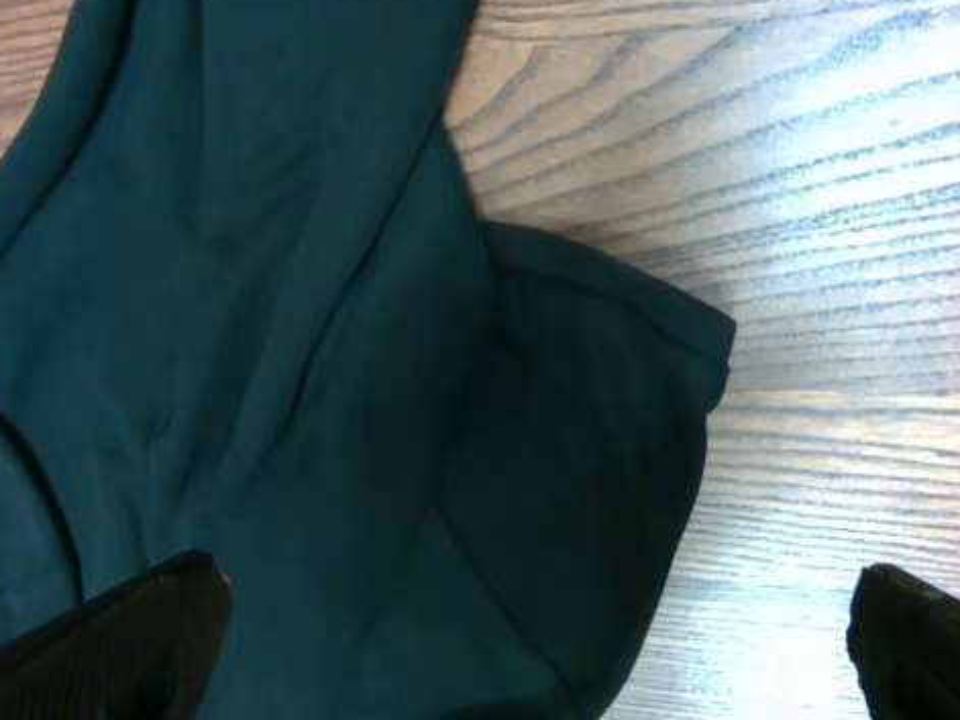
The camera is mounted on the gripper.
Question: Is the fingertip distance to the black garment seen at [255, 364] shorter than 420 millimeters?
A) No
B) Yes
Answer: B

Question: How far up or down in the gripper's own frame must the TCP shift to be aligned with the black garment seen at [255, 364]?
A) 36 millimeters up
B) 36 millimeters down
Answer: B

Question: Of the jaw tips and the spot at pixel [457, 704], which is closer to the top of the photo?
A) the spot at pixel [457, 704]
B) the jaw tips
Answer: B

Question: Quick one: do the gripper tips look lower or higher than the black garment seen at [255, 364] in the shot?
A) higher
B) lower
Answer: B

